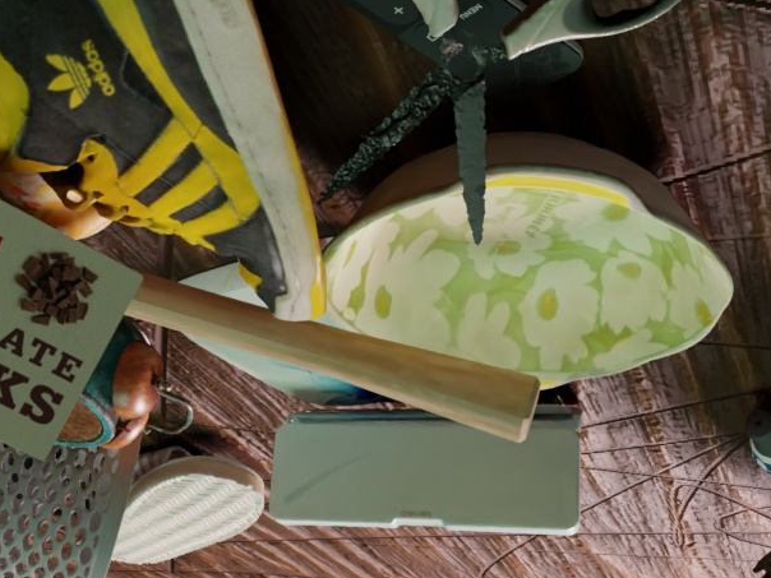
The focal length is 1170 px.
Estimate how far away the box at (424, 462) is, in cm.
76.9
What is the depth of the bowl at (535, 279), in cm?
55.6
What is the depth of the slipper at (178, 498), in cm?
101.6
